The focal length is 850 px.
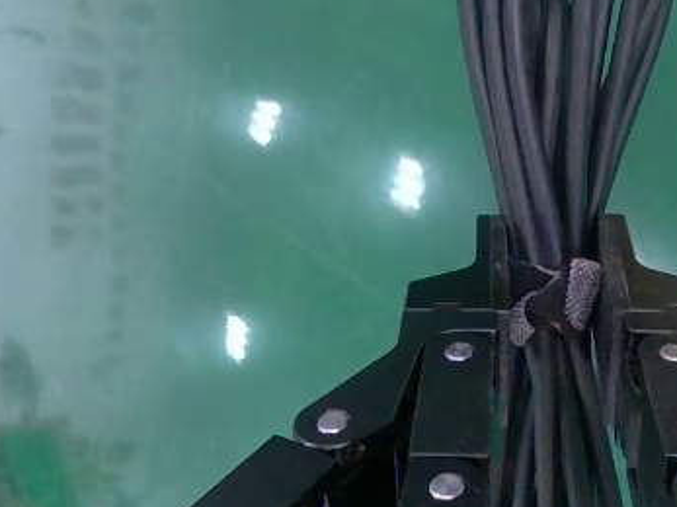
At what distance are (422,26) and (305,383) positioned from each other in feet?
1.340

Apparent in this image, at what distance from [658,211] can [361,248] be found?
1.149 feet

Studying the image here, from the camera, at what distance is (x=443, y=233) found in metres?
0.715

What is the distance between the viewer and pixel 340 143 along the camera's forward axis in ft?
2.761

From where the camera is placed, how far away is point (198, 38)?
3.622 feet

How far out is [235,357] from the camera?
1.072m

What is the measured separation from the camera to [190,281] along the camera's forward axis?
1170 mm

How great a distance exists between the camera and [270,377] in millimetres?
997

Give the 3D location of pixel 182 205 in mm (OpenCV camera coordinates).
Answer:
(-197, -64, 1177)

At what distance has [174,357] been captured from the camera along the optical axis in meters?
1.237

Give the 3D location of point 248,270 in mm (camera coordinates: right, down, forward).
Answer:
(-98, 18, 1028)

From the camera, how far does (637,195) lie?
537 mm

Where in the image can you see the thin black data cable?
(570, 45)
